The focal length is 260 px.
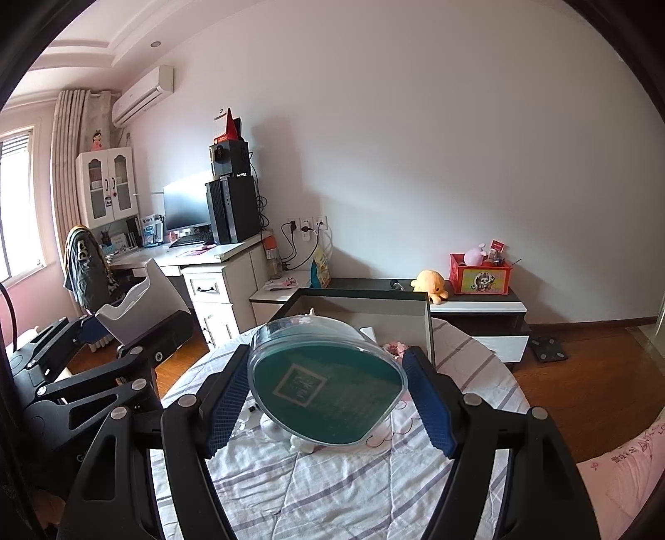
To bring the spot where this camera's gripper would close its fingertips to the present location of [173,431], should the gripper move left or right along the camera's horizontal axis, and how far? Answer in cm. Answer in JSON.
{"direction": "left", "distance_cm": 4.5}

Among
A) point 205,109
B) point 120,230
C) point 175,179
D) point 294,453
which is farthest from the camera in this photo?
point 120,230

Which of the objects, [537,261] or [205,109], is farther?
[205,109]

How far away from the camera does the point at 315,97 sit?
119.3 cm

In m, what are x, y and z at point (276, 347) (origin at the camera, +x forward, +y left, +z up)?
(0.091, 0.019, -0.023)

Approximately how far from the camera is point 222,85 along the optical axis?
1.26 metres

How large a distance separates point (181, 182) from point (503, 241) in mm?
2067

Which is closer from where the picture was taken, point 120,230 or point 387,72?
point 387,72

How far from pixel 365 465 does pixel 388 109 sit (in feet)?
4.90

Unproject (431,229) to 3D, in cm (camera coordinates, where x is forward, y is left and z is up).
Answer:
(131.5, -57.4, 30.8)

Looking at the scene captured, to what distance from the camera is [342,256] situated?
59.49 inches

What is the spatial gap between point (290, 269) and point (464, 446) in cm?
155.9

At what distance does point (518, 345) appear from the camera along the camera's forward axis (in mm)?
1025

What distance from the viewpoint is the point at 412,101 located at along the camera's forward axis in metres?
1.08

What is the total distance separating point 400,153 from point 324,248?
0.71 m

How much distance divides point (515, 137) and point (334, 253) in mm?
1324

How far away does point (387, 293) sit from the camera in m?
0.50

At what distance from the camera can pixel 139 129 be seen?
5.041ft

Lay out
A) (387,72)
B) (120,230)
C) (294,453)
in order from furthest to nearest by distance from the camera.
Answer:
(120,230)
(387,72)
(294,453)

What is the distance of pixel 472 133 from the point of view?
3.454ft

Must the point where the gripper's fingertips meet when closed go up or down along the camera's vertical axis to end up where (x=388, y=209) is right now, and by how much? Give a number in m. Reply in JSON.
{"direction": "up", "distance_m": 0.447}

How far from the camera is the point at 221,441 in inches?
2.64

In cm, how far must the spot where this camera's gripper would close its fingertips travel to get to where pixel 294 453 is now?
20.2

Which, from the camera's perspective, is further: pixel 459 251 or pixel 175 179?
pixel 175 179

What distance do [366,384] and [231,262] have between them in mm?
1203

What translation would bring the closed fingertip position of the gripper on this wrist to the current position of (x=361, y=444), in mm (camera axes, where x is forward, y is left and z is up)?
(126, -38, -149)

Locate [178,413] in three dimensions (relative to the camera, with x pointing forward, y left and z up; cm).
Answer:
(6.1, 4.5, -3.9)
